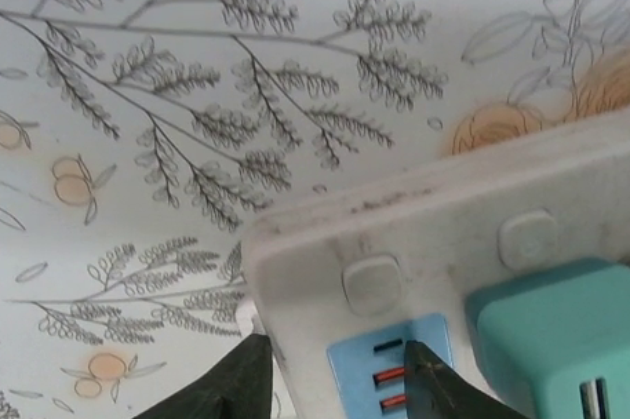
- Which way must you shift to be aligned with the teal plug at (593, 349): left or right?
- Right.
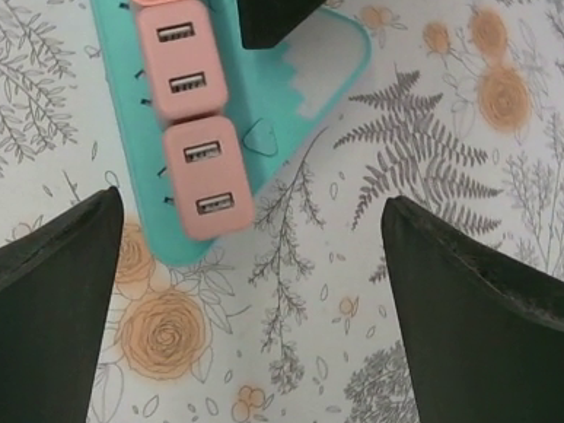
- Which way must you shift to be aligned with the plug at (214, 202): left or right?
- Left.
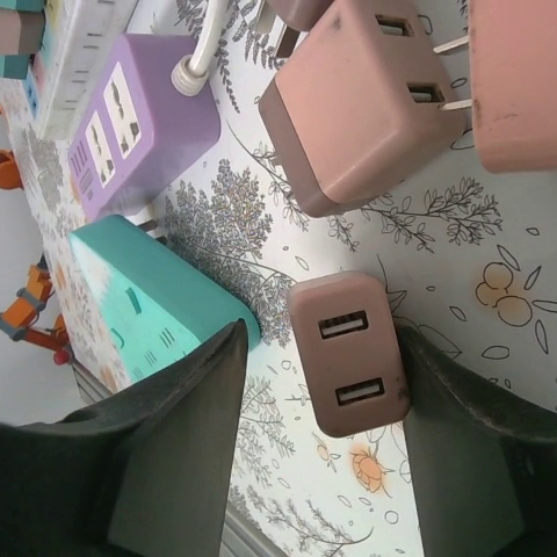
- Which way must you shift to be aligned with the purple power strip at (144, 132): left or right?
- Left.
